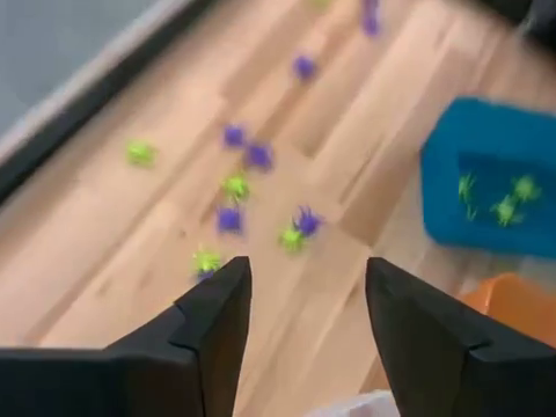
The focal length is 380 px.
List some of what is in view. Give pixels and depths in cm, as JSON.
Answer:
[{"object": "table", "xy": [305, 301], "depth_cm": 31.1}]

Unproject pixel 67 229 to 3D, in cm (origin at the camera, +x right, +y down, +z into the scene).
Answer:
(-16.9, 1.7, 30.0)

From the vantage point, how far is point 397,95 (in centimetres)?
40.9

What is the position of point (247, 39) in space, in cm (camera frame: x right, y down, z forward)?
(-3.3, -18.1, 40.3)

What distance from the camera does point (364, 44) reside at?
0.428 metres

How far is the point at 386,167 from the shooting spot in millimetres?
373

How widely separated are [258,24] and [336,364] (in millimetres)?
353

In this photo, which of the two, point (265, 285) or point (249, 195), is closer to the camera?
point (265, 285)

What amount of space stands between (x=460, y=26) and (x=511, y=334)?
0.511 m

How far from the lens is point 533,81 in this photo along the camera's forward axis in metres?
0.452

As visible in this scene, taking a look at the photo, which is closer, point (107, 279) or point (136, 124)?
point (107, 279)

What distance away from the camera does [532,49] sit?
0.472 m

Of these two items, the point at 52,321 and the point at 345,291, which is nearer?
the point at 52,321

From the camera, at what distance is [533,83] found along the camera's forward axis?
450 mm

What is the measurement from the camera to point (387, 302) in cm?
8.8

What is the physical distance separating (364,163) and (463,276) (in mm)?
139

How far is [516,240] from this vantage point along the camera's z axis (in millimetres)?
316

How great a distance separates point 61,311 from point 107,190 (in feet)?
0.333
